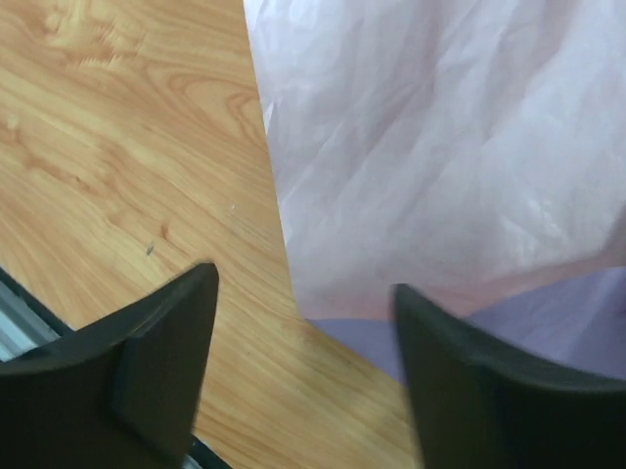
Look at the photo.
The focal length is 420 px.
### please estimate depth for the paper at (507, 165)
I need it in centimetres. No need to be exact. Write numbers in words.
Seventeen centimetres

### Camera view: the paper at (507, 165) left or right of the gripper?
Right

